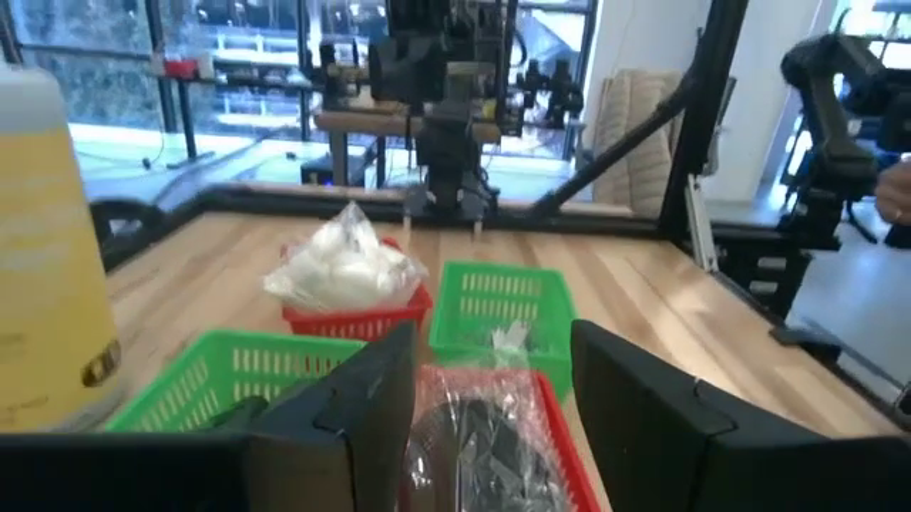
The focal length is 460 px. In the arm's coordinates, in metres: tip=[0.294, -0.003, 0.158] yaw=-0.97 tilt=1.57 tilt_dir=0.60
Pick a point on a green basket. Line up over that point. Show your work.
Green basket: pixel (238, 364)
Going straight down, the gripper lands: below the image
Gap right in the image ≈ -0.151 m
Gap up in the image ≈ 0.172 m
Image right, in the arm's axes = (cos(yaw), sin(yaw)) = (cos(-0.97), sin(-0.97)) = (0.565, -0.825)
Image up, in the arm's axes = (-sin(yaw), cos(yaw)) = (0.825, 0.565)
Move = gap right · image right + gap up · image up = -0.151 · (0.565, -0.825) + 0.172 · (0.825, 0.565) = (0.057, 0.222) m
Goal = tip + move = (0.294, -0.003) + (0.057, 0.222) = (0.351, 0.219) m
Distance to move = √(0.057² + 0.222²) = 0.229 m
Lined up to begin with (within 0.02 m)? 0.229 ≥ 0.02, so no
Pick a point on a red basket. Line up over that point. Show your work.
Red basket: pixel (365, 326)
Going straight down, the gripper lands: below the image
Gap right in the image ≈ -0.074 m
Gap up in the image ≈ 0.218 m
Image right, in the arm's axes = (cos(yaw), sin(yaw)) = (cos(-0.97), sin(-0.97)) = (0.565, -0.825)
Image up, in the arm's axes = (-sin(yaw), cos(yaw)) = (0.825, 0.565)
Move = gap right · image right + gap up · image up = -0.074 · (0.565, -0.825) + 0.218 · (0.825, 0.565) = (0.138, 0.184) m
Goal = tip + move = (0.294, -0.003) + (0.138, 0.184) = (0.432, 0.181) m
Distance to move = √(0.138² + 0.184²) = 0.230 m
Lined up to begin with (within 0.02 m)? 0.230 ≥ 0.02, so no
